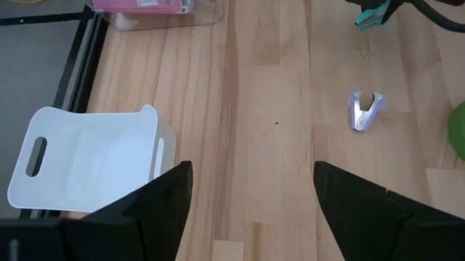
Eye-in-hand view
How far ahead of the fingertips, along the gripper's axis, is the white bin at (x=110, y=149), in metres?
~0.254 m.
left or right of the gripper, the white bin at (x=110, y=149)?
Left.
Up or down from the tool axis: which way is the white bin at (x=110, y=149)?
Down.
